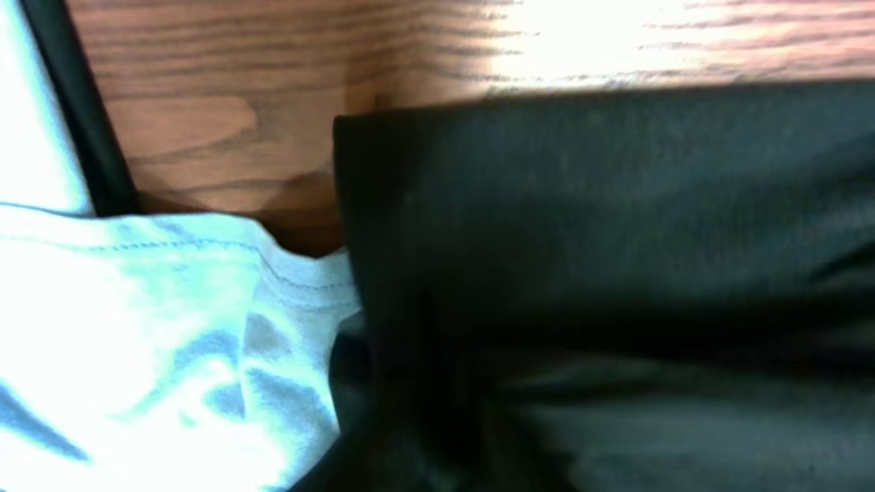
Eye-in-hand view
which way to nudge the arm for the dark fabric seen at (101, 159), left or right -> Left for the dark fabric seen at (101, 159).
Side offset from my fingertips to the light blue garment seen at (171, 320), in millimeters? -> 86 mm to the left, roughly.
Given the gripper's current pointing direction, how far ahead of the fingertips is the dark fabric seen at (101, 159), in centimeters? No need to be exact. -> About 5 cm.
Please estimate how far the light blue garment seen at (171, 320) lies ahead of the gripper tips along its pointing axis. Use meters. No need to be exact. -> The light blue garment seen at (171, 320) is 0.05 m ahead.
